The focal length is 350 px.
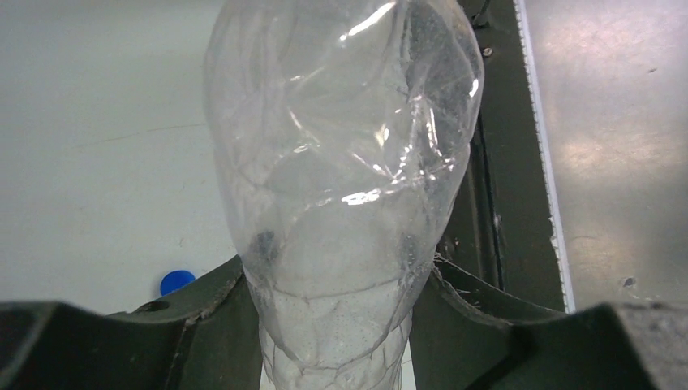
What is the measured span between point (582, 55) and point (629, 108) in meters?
0.077

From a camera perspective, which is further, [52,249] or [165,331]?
[52,249]

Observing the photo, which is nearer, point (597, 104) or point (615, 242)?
point (615, 242)

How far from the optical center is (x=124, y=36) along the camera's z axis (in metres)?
0.383

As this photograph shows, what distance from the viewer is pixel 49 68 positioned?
1.225 feet

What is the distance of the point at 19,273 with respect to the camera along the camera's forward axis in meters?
0.331

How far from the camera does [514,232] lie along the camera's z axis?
1.131 feet

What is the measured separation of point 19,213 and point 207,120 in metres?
0.203

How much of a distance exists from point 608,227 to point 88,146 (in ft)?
1.763

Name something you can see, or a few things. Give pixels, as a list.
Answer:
- bottle (341, 187)

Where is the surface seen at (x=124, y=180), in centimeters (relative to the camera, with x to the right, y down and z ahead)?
(-22.5, -1.5, 35.1)

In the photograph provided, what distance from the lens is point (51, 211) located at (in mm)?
343

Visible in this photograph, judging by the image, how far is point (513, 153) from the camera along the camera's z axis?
361 mm

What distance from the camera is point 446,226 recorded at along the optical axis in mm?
346

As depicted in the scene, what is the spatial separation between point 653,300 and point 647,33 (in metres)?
0.297

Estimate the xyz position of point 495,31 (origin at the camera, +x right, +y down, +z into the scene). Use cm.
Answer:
(16.8, -18.5, 39.0)

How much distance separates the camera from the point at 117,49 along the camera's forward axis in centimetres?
38.0

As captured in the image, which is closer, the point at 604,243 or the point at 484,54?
the point at 604,243
